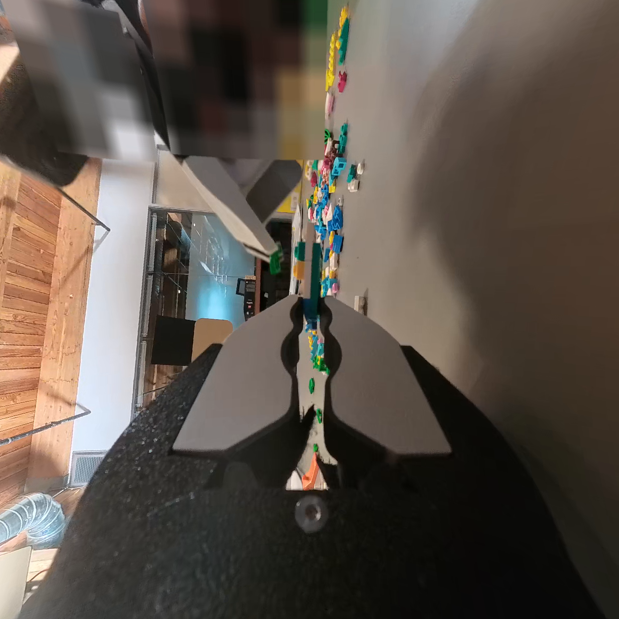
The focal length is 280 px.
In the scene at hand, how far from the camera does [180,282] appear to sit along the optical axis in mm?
4000

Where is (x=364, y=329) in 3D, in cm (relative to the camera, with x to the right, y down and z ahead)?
(2.0, 0.8, 10.3)

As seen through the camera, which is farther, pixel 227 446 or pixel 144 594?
pixel 227 446

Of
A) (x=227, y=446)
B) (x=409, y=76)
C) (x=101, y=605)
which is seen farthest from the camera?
(x=409, y=76)

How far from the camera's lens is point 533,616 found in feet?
0.12

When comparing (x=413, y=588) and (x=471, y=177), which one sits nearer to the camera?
(x=413, y=588)

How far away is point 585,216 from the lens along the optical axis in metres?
0.07

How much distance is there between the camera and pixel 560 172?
72 mm

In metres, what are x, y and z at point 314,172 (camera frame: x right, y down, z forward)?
(0.007, -0.211, 0.441)

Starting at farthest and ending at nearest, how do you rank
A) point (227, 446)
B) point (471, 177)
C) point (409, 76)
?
point (409, 76), point (471, 177), point (227, 446)

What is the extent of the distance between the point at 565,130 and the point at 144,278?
4.42 metres

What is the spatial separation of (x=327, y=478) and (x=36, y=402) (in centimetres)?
460.2

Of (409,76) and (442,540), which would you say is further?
(409,76)

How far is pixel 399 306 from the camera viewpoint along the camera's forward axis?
0.15 meters

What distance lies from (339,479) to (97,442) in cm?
445.3

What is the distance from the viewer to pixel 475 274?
0.324 feet

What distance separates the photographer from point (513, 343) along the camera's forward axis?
82 millimetres

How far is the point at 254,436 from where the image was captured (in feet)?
0.21

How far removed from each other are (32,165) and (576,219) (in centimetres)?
25.1

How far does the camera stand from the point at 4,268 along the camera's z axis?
2.52m

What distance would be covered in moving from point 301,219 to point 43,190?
444.4 centimetres

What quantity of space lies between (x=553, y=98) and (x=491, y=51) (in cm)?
3.9

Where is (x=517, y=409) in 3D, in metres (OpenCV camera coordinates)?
(0.059, 0.029, 0.079)
